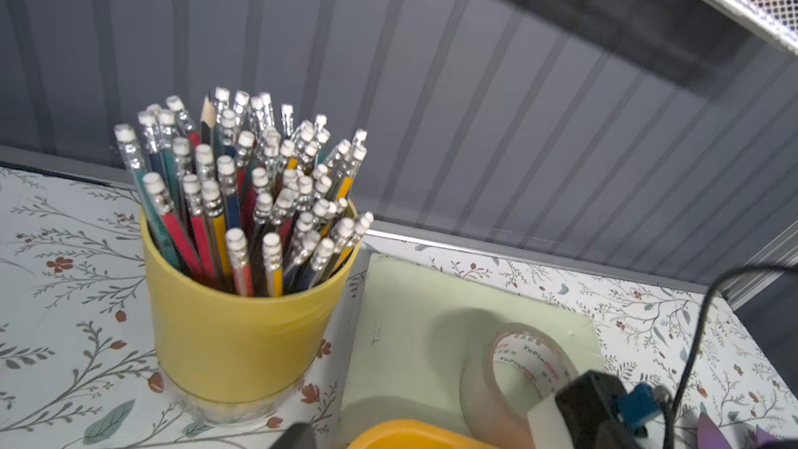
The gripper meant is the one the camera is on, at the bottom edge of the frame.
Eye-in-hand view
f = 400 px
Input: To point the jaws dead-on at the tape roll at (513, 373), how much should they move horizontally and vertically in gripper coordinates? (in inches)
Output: Right: 2.2 in and down: 8.1 in.
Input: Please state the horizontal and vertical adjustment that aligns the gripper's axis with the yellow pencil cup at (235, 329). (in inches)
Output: Left: 4.4 in and down: 2.1 in.
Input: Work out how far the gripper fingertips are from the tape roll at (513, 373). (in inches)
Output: 11.7 in.
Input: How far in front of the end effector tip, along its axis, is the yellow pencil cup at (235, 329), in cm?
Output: 9.6 cm.
